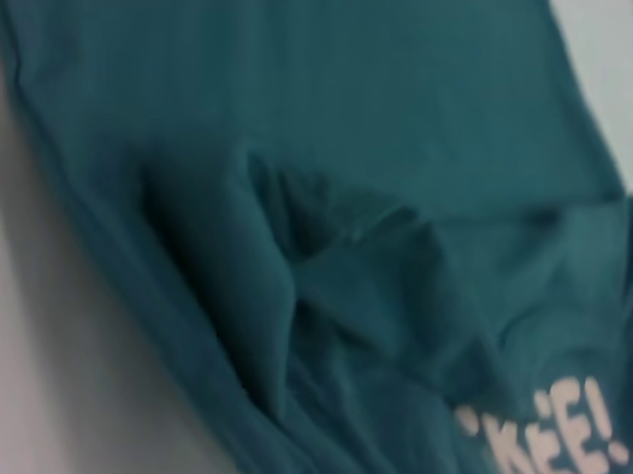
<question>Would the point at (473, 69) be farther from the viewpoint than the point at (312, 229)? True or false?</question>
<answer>True.</answer>
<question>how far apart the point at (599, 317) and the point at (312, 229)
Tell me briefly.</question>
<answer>The distance is about 261 mm.</answer>
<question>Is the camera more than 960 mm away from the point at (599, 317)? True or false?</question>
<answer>False.</answer>
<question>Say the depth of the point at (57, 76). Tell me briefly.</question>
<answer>The depth is 242 mm.</answer>
